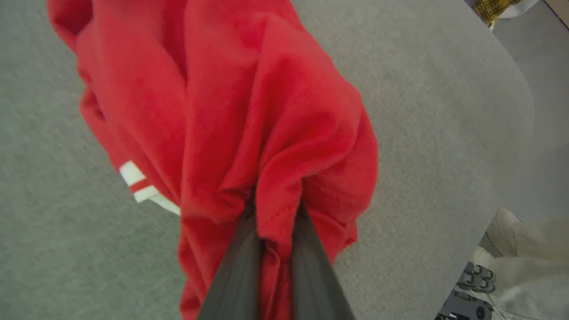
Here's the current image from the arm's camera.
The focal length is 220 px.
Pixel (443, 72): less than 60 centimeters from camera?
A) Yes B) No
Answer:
A) Yes
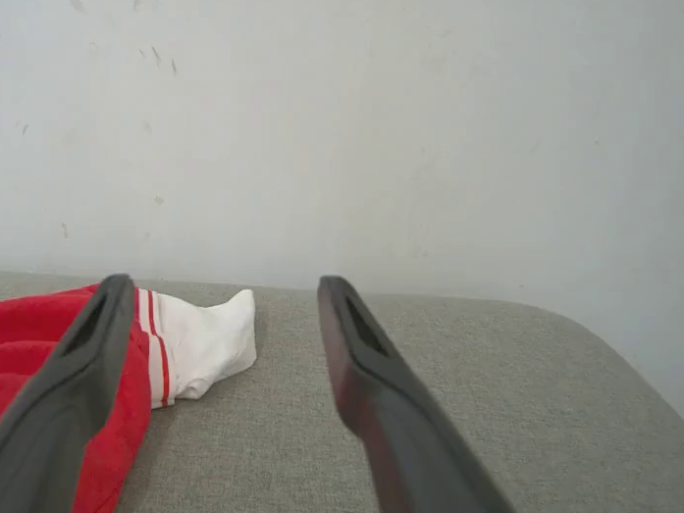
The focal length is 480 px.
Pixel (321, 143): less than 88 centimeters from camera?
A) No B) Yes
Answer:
B) Yes
